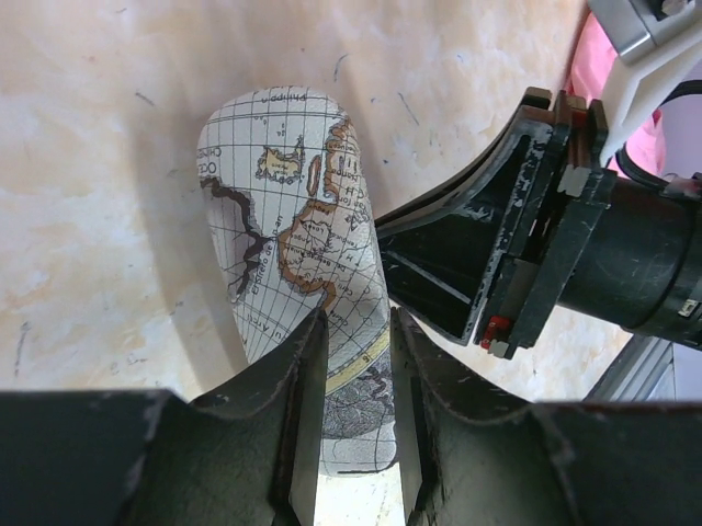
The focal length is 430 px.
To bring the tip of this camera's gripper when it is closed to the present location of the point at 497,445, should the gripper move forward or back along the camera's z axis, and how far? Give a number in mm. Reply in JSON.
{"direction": "back", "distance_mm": 106}

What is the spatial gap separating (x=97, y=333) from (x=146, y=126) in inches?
3.32

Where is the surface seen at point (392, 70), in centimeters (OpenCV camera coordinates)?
(2.1, -11.4, 25.2)

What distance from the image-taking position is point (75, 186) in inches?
6.18

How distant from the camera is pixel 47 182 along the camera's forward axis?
0.152m

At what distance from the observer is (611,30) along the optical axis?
0.418 ft

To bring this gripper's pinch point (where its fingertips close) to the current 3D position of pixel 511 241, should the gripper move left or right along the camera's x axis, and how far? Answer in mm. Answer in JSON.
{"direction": "right", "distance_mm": 56}

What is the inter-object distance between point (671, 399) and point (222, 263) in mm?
756

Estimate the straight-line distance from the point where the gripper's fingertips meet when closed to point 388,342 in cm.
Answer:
1.7

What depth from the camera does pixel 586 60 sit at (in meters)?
0.379

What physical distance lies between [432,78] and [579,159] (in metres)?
0.170

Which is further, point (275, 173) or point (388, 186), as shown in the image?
point (388, 186)

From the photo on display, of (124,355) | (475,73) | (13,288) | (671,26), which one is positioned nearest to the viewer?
(671,26)

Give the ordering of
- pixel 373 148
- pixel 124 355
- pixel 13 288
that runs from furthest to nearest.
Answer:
1. pixel 373 148
2. pixel 124 355
3. pixel 13 288

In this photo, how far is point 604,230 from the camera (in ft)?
0.494

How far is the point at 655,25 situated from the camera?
0.122 metres

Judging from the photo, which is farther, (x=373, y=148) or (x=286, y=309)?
(x=373, y=148)

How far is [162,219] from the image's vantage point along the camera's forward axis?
177 millimetres

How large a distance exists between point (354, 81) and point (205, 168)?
0.376ft

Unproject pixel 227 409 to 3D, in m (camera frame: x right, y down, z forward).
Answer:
(-0.021, 0.023, 0.068)

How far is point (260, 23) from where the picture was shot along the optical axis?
199mm

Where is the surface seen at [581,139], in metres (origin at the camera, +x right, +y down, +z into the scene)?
(0.076, -0.042, 0.144)

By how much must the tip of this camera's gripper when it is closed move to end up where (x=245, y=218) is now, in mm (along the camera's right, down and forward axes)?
(-42, -36, 7)

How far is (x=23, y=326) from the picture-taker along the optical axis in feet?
0.493

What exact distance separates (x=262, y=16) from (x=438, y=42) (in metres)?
0.127

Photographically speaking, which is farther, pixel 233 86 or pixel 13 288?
pixel 233 86

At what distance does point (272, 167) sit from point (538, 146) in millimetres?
89
